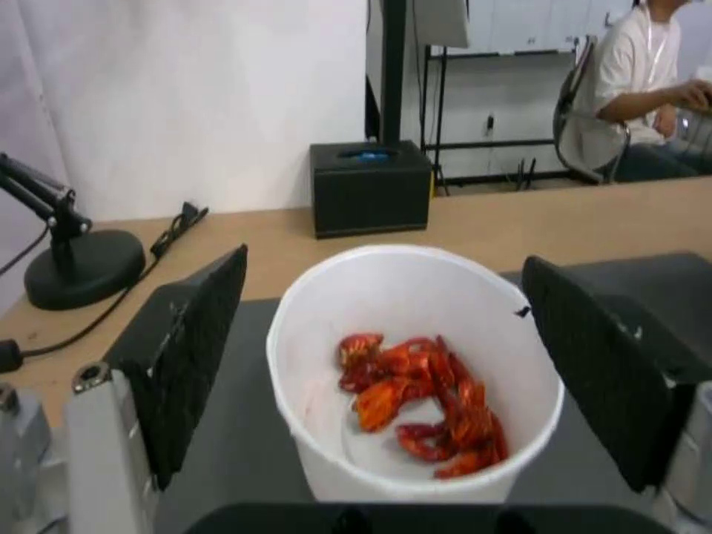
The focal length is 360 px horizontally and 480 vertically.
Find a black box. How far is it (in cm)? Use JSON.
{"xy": [369, 188], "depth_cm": 60.4}
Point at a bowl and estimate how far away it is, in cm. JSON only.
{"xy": [399, 291], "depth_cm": 39.7}
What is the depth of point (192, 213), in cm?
66.4
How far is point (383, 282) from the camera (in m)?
0.396
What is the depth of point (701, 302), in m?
0.502
